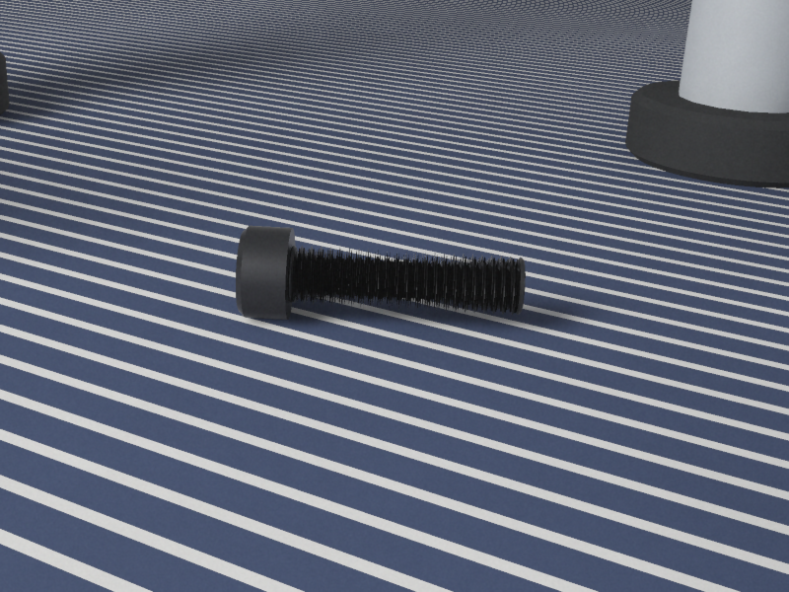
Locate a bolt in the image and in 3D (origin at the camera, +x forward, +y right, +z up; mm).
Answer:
(322, 275), at (350, -24, 7)

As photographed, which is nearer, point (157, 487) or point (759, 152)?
point (157, 487)

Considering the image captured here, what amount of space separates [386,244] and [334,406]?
0.476ft

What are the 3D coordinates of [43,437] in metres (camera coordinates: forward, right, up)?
(0.279, -0.092, -0.037)

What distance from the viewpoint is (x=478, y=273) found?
1.156 ft

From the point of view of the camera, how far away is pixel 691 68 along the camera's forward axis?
57.7 centimetres

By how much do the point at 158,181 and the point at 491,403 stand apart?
0.845 feet

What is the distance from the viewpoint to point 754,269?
43.1 centimetres

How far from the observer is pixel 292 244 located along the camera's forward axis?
35.8 cm

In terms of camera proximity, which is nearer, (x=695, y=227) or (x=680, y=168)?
(x=695, y=227)

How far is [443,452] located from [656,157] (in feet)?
1.11

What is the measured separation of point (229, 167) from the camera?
0.54 meters

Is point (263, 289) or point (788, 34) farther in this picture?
point (788, 34)

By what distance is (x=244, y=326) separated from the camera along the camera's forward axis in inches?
13.88

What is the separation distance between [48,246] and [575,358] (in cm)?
21.1

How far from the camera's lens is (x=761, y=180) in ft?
1.79

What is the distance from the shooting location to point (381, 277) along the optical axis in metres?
0.35

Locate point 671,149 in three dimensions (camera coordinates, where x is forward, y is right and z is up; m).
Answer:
(0.563, 0.147, 0.078)
